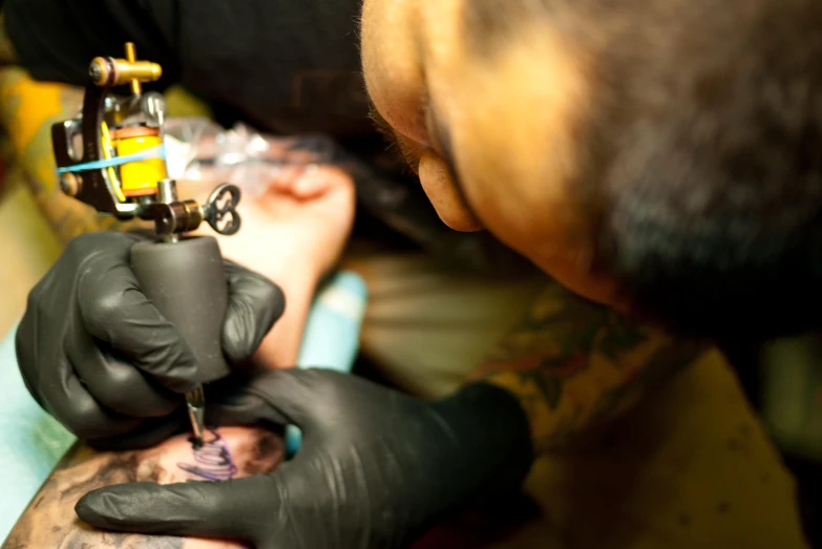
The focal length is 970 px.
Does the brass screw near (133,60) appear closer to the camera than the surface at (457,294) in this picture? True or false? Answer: true
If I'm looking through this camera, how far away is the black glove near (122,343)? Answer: Depth: 35.9 centimetres.
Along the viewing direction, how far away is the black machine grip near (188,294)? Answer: Estimated at 36.8 centimetres.
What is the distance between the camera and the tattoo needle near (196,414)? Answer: Around 39.1 centimetres.
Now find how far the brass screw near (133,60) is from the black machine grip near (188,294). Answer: Just about 9.8 centimetres.
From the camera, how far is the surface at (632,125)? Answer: Looks like 24.9 centimetres.
